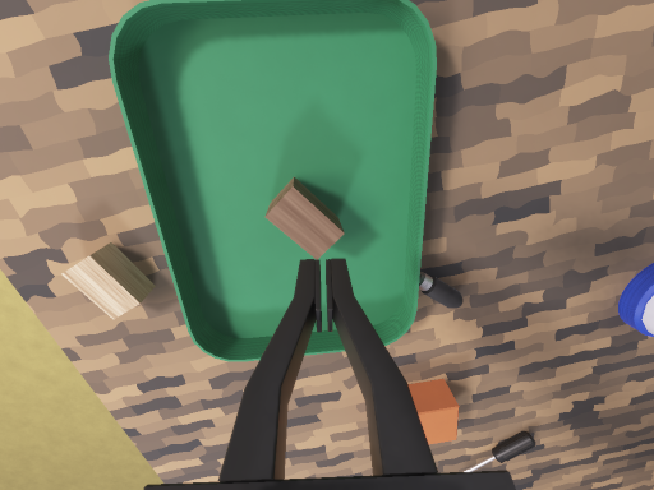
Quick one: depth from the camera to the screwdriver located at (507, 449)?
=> Approximately 37.9 cm
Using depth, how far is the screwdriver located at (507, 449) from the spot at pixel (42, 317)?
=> Approximately 54.7 cm
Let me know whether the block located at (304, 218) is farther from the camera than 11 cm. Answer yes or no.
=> Yes
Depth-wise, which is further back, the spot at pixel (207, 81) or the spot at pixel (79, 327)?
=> The spot at pixel (79, 327)
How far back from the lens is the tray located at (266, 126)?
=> Approximately 21.5 cm
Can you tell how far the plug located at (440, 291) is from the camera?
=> Approximately 26.6 cm
